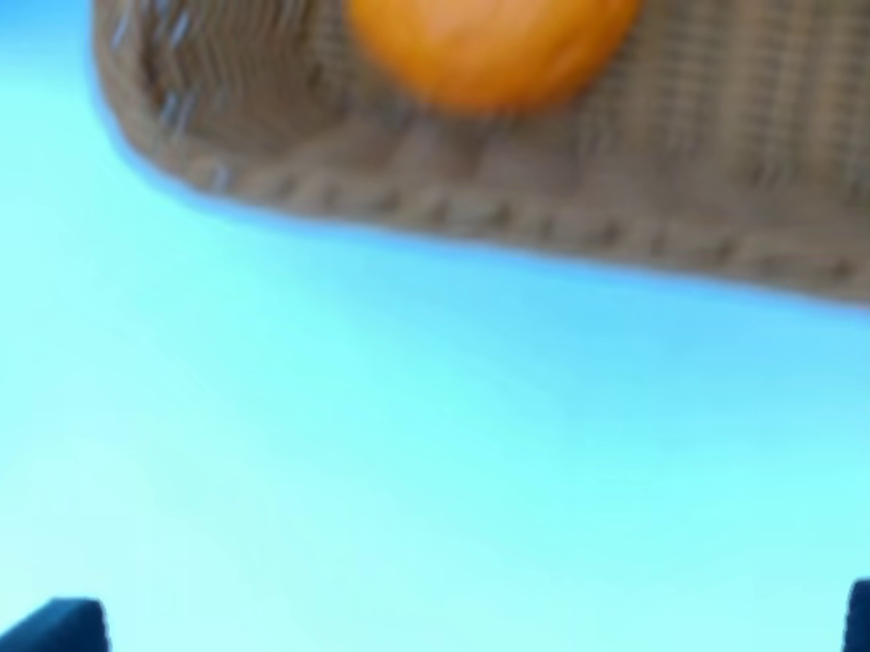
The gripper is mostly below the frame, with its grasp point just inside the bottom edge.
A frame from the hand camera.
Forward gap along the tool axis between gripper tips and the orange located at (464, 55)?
12.6 cm or so.
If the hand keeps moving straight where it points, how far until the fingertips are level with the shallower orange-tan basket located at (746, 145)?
About 16.5 cm, forward only.
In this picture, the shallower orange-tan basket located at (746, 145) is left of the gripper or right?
Easy: right.
